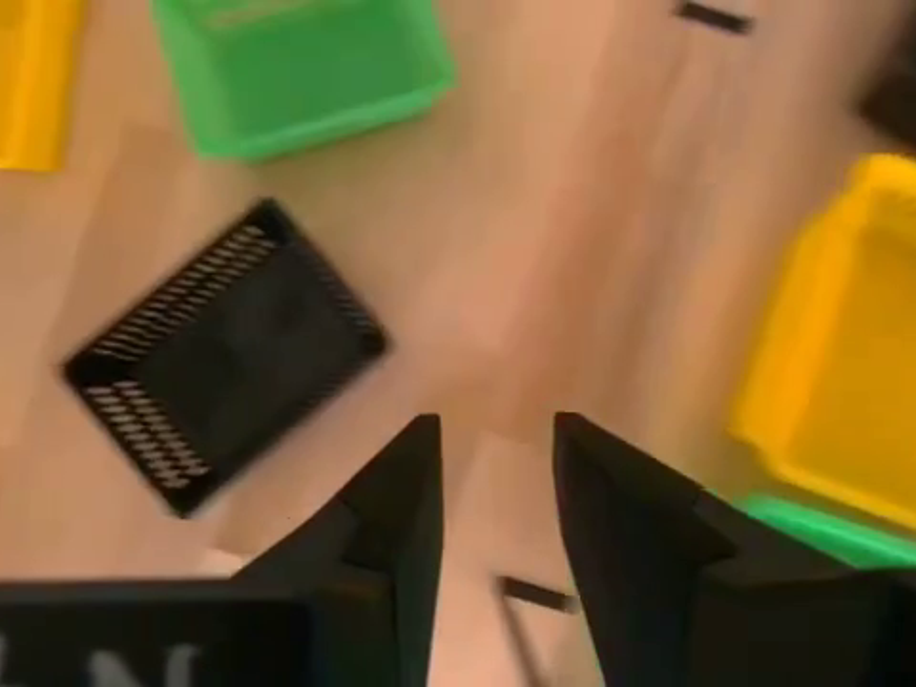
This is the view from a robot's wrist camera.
**Question:** Pushing the black basket at (x=237, y=346) rightward: does that bring it nearer the image centre?
[A] no [B] yes
**Answer:** B

**Question:** If I poke the top green basket at (x=300, y=73) on its left side, will it slide toward the centre of the photo?
[A] no [B] yes
**Answer:** B

